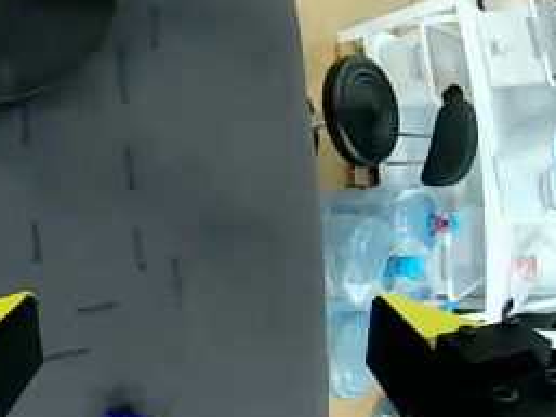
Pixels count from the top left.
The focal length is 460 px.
Between the spot at 379,273 and the spot at 124,264, which is at greater depth? spot at 379,273
I'd like the distance from the camera to the spot at 124,130. I need it in meters. Roughly is fine. Number only. 0.3
I want to know how far the spot at 295,383 is from the camera. I need it in meters. Roughly is fine. Number only. 0.5
How far away does the spot at 373,398 sit from the point where this was shot, in meters? Roughly is fine. Number only. 1.8
